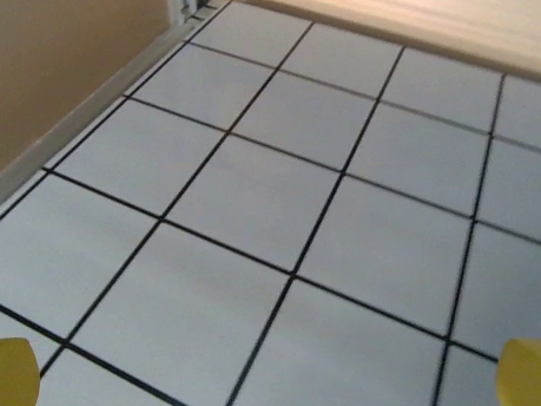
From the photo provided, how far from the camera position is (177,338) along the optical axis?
26.9 cm

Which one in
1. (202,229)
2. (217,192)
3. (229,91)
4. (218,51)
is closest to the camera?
(202,229)

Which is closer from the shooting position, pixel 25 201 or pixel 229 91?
pixel 25 201

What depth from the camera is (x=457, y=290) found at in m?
0.300

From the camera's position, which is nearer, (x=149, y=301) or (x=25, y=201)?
(x=149, y=301)

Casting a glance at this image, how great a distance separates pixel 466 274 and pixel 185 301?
7.16 inches

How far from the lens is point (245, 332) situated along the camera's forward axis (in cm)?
27.4

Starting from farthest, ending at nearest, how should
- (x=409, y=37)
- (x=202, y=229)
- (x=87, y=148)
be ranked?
(x=409, y=37) > (x=87, y=148) > (x=202, y=229)

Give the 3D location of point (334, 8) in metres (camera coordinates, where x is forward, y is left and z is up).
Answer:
(0.508, -0.070, 0.213)

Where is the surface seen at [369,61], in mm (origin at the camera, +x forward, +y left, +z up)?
(458, -97, 139)

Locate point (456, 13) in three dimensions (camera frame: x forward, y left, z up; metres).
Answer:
(0.459, -0.184, 0.187)

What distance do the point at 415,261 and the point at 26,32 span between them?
0.350 meters

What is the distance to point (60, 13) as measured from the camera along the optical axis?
15.62 inches

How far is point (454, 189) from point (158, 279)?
22.7 centimetres

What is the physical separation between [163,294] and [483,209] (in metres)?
0.235

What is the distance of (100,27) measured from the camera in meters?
0.448

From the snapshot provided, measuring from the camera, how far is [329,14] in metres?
0.514

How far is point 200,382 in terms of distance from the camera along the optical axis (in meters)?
0.254

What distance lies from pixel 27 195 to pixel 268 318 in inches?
7.69

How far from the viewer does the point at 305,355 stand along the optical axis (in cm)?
26.7

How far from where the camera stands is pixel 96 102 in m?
0.411

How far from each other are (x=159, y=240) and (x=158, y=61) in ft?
0.689

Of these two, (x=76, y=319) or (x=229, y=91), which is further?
(x=229, y=91)
